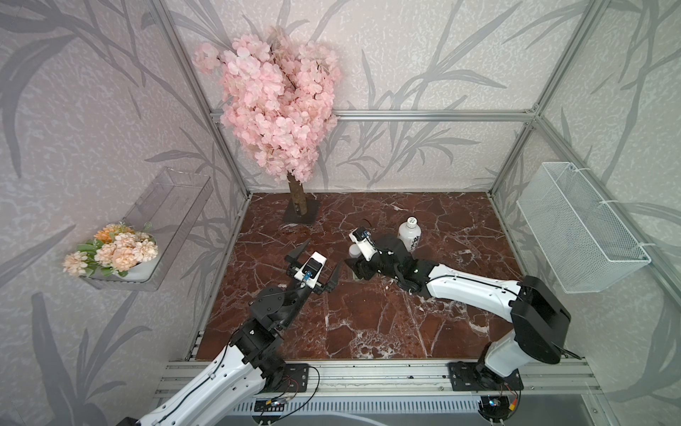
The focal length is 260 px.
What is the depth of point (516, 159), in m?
1.09
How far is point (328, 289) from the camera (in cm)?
65.3
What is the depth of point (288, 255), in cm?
62.1
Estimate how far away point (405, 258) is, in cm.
63.6
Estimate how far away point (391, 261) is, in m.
0.64
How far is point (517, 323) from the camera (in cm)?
44.3
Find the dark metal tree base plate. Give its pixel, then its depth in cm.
(291, 216), 113.5 cm
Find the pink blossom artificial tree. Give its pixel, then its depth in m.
(289, 124), 0.650 m
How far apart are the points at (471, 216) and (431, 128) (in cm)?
42.0
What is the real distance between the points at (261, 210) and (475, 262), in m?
0.92
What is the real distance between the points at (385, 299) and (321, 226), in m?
0.40
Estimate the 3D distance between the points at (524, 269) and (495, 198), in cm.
38.7
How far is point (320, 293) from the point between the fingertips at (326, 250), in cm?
10.9
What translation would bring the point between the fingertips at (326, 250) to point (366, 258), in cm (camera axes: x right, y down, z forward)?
10.7, 2.8, 3.6
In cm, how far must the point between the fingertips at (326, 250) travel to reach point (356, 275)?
11.9
